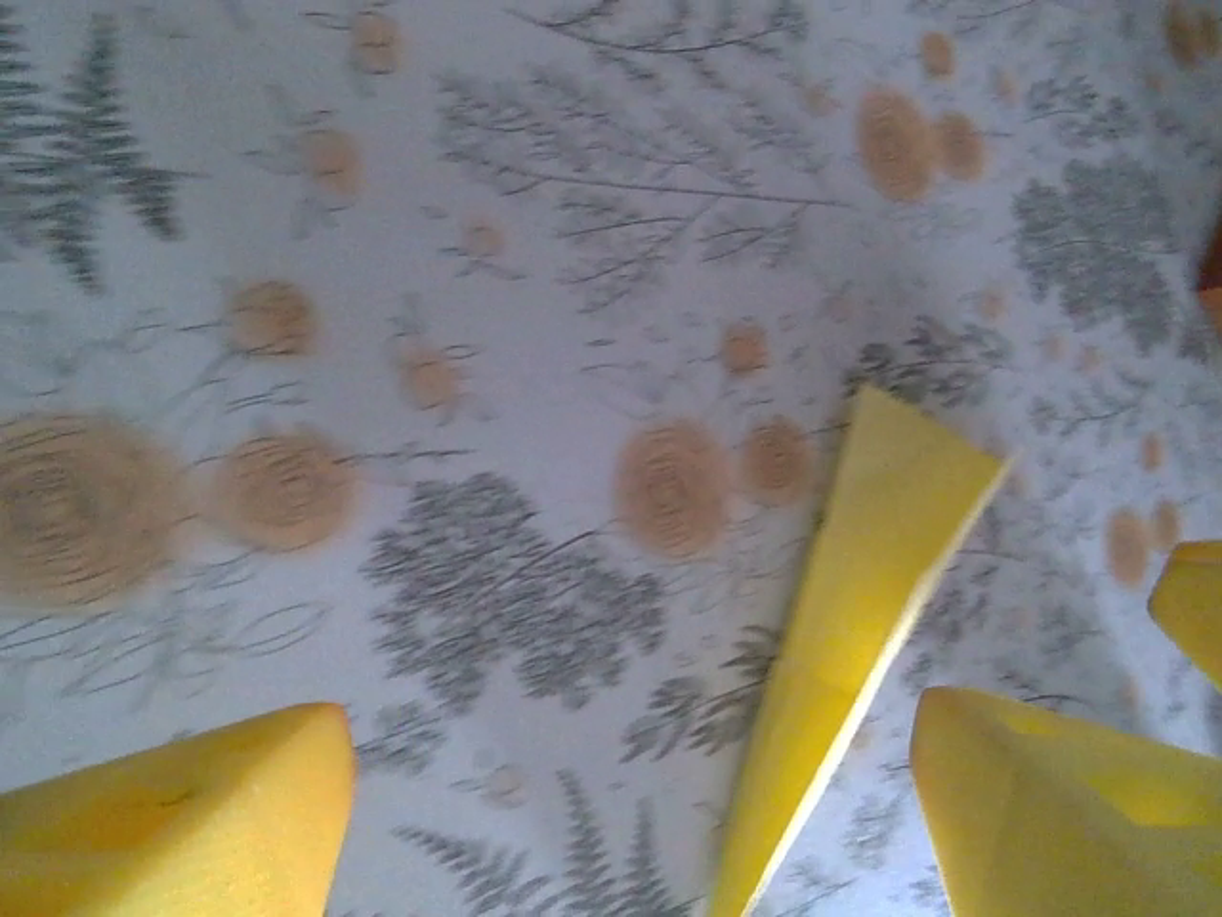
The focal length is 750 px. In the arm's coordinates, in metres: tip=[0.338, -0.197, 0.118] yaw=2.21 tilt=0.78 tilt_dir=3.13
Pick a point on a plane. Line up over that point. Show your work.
Plane: pixel (841, 610)
Spot straight below the gripper: (412, 654)
Gap right in the picture ≈ 0.133 m
Gap up in the picture ≈ 0.006 m
Picture right, in the arm's axes = (cos(yaw), sin(yaw)) = (cos(2.21), sin(2.21)) = (-0.597, 0.803)
Picture up, in the arm's axes = (-sin(yaw), cos(yaw)) = (-0.803, -0.597)
Move = gap right × picture right + gap up × picture up = 0.133 × (-0.597, 0.803) + 0.006 × (-0.803, -0.597) = (-0.084, 0.103) m
Goal = tip + move = (0.338, -0.197) + (-0.084, 0.103) = (0.254, -0.094) m
Distance to move = √((-0.084)² + 0.103²) = 0.133 m
Already lined up (within 0.02 m)? 0.133 ≥ 0.02, so no
